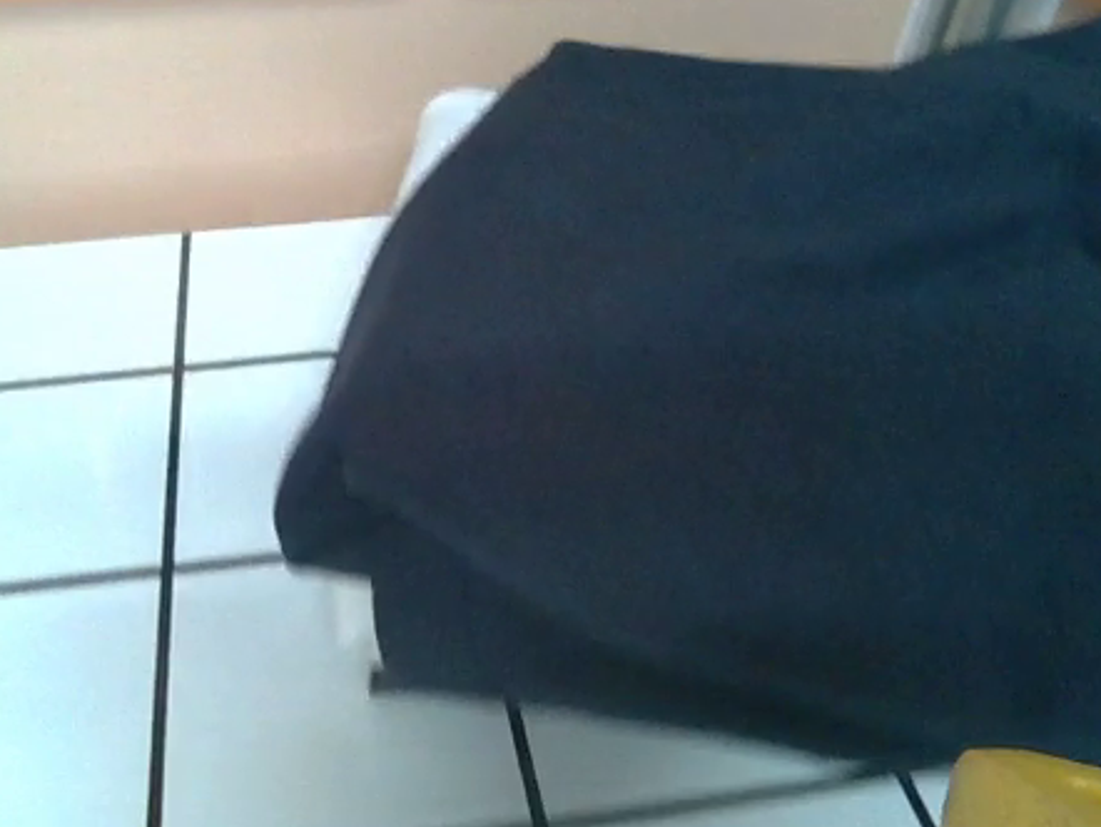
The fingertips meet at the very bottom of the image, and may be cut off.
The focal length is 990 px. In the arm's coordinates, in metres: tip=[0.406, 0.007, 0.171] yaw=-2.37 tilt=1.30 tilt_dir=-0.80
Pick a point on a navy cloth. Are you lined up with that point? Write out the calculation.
Navy cloth: at (805, 442)
Spot straight below the gripper: below the image
Offset right in the image ~ 0.077 m
Offset up in the image ~ 0.111 m
Image right, in the arm's axes = (cos(yaw), sin(yaw)) = (cos(-2.37), sin(-2.37)) = (-0.717, -0.697)
Image up, in the arm's axes = (-sin(yaw), cos(yaw)) = (0.697, -0.717)
Move = offset right * image right + offset up * image up = 0.077 * (-0.717, -0.697) + 0.111 * (0.697, -0.717) = (0.022, -0.133) m
New position = tip + move = (0.406, 0.007) + (0.022, -0.133) = (0.428, -0.126) m
Distance to move = sqrt(0.022**2 + (-0.133)**2) = 0.135 m
Lined up (within 0.02 m)? 0.135 >= 0.02, so no
